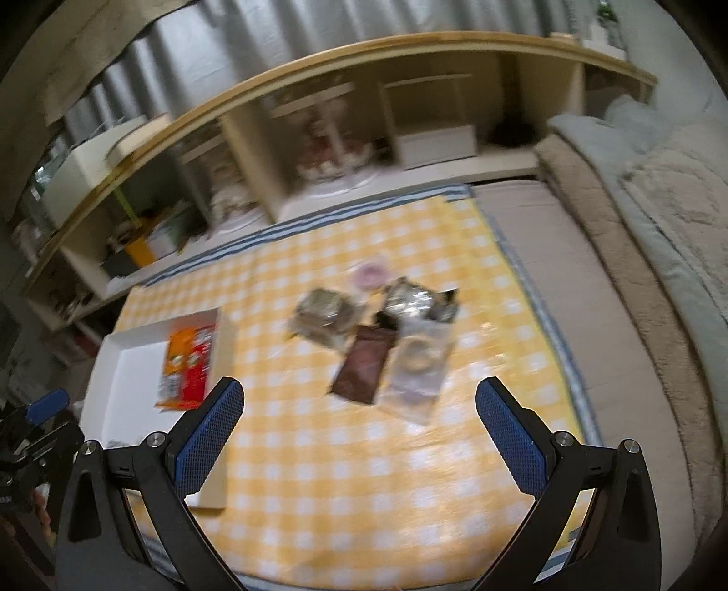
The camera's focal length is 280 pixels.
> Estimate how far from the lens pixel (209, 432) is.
7.4 cm
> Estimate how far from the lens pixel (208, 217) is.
55.7 cm
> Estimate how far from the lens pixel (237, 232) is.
55.3 cm
